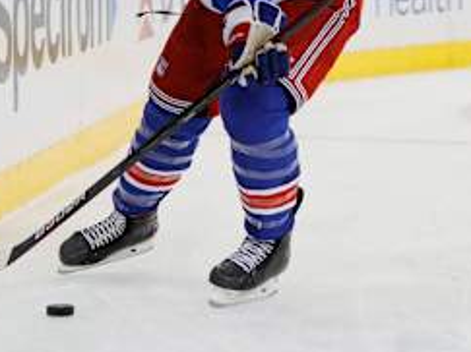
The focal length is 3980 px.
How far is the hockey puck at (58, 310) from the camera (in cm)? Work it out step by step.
Endpoints: (45, 310), (74, 310)
Physical size: about 5.4 cm
Size in pixels = 74 - 45 = 29 px
Depth = focal length * physical size / size in pixels = 3980 * 5.4 / 29 = 741.1 cm
